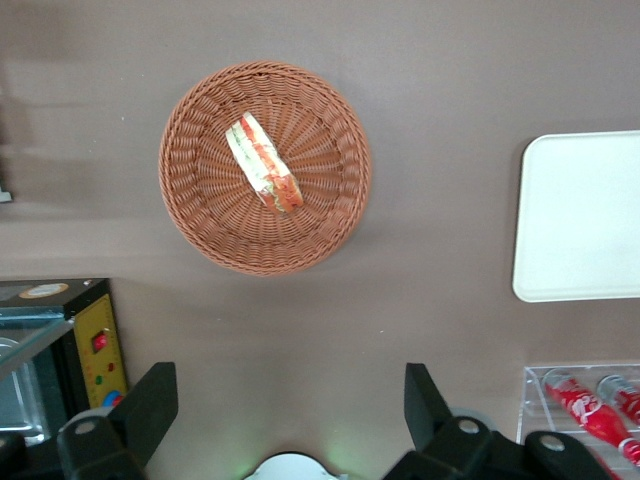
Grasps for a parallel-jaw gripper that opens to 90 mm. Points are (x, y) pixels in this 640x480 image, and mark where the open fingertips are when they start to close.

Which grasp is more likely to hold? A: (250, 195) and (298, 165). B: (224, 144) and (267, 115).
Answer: A

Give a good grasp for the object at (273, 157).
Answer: [[245, 183], [287, 156]]

